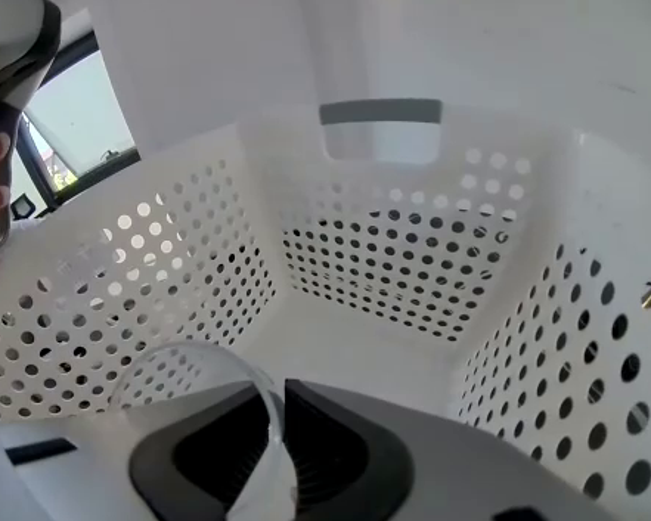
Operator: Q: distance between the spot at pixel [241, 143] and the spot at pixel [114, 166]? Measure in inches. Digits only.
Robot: 63.3
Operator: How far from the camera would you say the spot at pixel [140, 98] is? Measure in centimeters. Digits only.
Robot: 74.1
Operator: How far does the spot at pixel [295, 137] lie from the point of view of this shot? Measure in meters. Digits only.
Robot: 0.164
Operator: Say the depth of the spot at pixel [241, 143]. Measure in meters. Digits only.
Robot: 0.185
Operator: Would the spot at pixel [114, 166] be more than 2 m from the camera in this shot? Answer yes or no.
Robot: no
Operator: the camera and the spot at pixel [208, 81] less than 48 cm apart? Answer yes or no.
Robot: no
